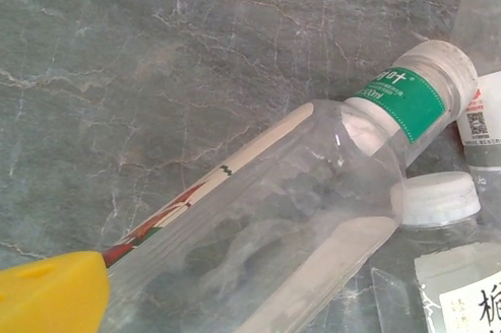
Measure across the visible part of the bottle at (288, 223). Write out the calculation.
Physical size ≈ 6.1 cm
Edges: (235, 154), (338, 289)
Size in pixels = sqrt((338 - 235)^2 + (289 - 154)^2) = 170 px
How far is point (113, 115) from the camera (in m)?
0.173
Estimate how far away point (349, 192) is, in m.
0.148
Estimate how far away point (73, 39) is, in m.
0.171
